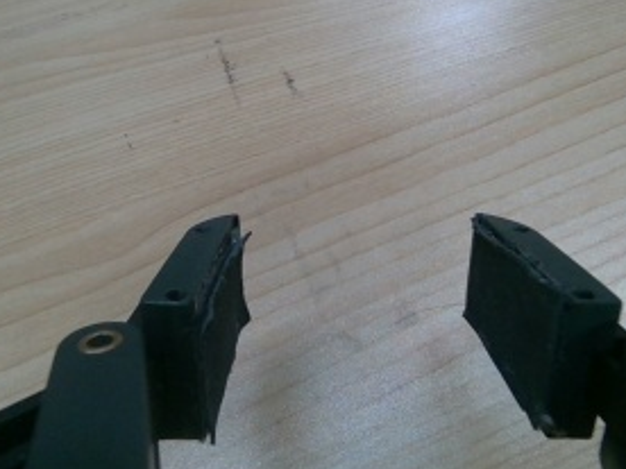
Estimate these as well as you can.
What's the as-the-crow-flies distance from the spot at pixel (x=348, y=205) to the spot at pixel (x=264, y=427)? In m, please. Number only.
0.070

Is the spot at pixel (x=550, y=374) less than 0.13m from the camera?
yep

The spot at pixel (x=354, y=320) — depth? In m, please. Number only.
0.135

So how far away from us is the spot at pixel (x=264, y=427) in this picture? In m, please. Number only.
0.122

Which of these two is further from the camera: the spot at pixel (x=588, y=5), the spot at pixel (x=491, y=191)?
spot at pixel (x=588, y=5)

How far from the camera would you say the spot at pixel (x=348, y=205) is? In m, please. Number only.
0.155

Work out how far the spot at pixel (x=441, y=105) is from the camera's viewpoint. In m, please. Number only.
0.174

